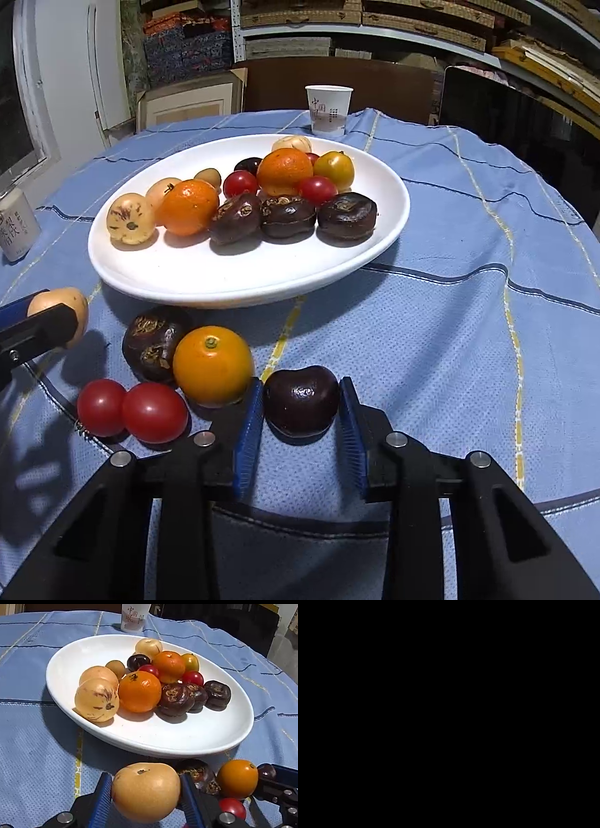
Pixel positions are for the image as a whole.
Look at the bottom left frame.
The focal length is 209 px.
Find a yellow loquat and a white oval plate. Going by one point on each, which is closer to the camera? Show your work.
Yellow loquat: pixel (146, 792), depth ≈ 10.4 cm
White oval plate: pixel (182, 738), depth ≈ 21.1 cm
Compare the depths: 10.4 < 21.1
Answer: yellow loquat
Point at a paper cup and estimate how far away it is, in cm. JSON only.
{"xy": [136, 614], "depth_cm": 42.3}
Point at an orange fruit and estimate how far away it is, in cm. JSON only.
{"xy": [237, 779], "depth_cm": 15.7}
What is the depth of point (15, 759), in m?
0.16
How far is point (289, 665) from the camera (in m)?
1.35
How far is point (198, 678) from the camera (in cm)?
26.9
